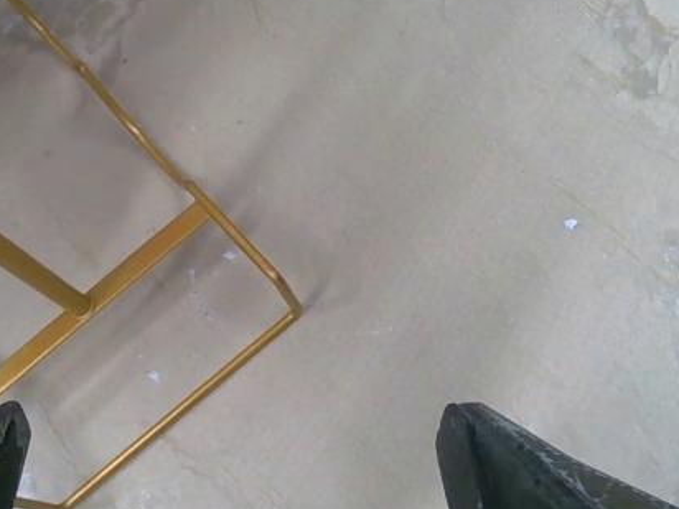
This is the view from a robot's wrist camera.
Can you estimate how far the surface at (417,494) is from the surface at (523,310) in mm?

About 95 millimetres.

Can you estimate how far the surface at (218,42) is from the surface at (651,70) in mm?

About 229 millimetres.

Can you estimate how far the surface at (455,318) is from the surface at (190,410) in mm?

About 133 millimetres.

